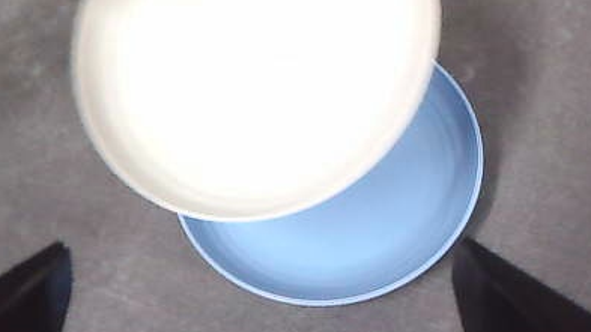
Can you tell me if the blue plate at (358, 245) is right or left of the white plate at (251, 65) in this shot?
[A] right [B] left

[A]

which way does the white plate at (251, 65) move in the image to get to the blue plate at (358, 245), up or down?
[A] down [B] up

[A]

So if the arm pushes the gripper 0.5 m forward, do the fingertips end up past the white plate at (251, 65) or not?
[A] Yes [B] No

[A]

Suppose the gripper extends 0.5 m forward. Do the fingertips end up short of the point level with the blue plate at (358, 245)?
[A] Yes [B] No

[B]

